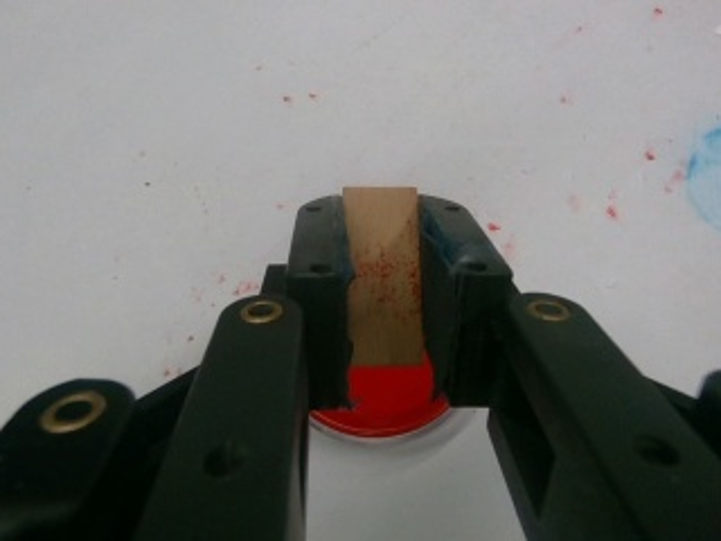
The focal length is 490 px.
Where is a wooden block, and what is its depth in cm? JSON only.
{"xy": [384, 321], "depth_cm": 10.1}
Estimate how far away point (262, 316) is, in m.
0.078
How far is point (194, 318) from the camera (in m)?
0.195
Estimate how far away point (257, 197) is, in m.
0.208
